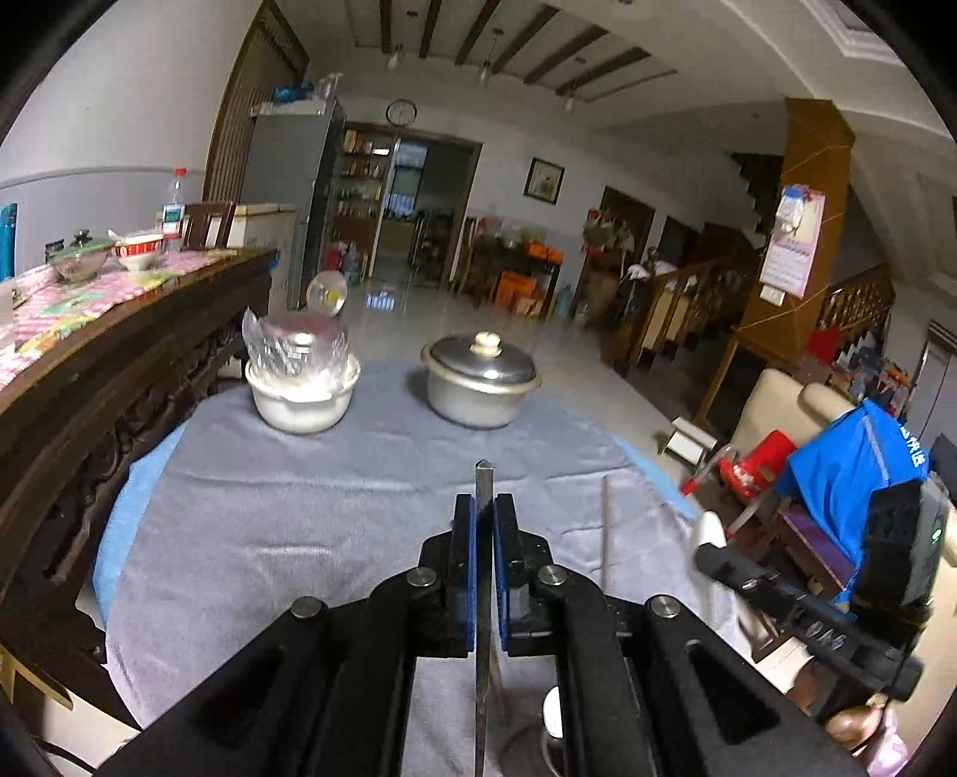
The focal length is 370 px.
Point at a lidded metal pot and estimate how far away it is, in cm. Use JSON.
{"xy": [482, 383], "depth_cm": 57.6}
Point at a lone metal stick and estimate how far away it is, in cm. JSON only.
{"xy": [605, 543], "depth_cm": 45.5}
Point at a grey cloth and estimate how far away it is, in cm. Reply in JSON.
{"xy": [299, 508], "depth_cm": 38.5}
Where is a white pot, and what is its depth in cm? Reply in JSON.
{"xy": [302, 395], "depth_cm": 45.0}
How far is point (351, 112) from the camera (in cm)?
312.1
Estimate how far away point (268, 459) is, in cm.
43.7
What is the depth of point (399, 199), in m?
4.186
